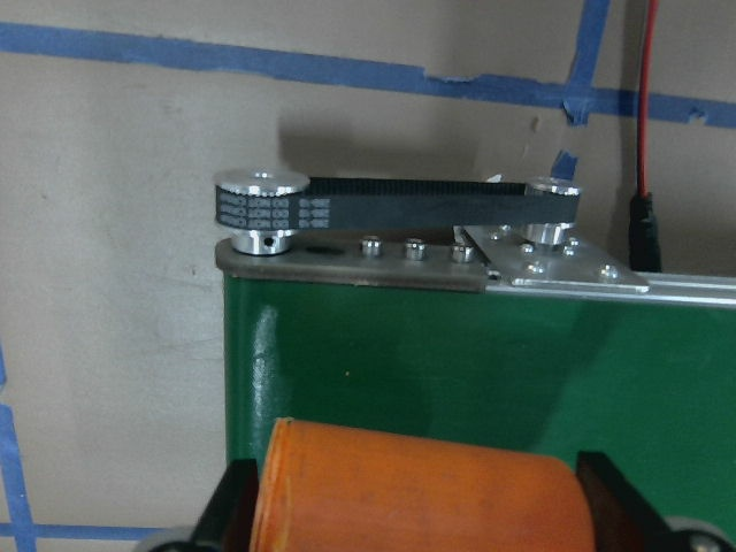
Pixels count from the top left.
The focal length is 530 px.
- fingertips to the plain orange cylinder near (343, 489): 3.9 cm
